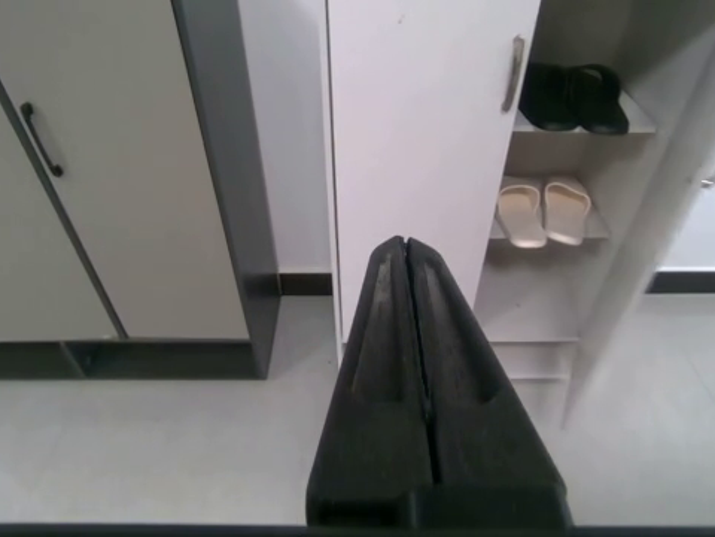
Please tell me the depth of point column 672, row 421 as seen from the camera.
It's 39.2 in away.
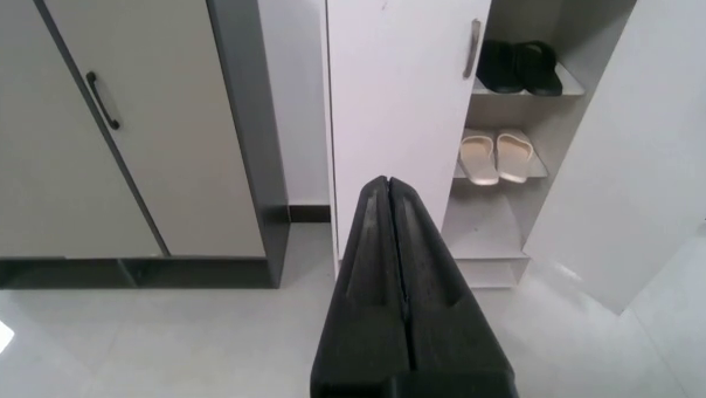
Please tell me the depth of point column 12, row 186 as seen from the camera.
It's 32.2 in away.
